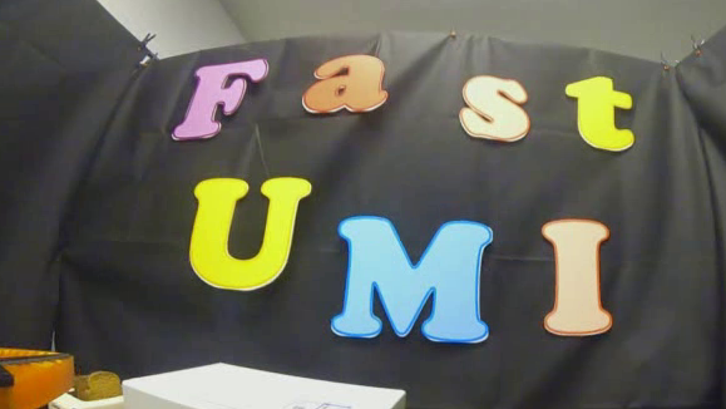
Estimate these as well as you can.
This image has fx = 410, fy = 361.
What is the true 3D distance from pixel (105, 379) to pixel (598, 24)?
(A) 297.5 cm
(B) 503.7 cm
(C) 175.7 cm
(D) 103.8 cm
A
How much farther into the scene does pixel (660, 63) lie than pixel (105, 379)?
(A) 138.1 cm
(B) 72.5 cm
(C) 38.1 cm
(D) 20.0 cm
C
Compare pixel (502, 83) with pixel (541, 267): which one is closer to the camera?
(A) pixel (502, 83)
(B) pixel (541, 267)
B
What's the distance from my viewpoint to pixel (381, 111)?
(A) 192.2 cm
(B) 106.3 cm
B
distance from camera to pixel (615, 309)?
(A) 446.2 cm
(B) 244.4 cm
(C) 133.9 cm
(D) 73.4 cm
D
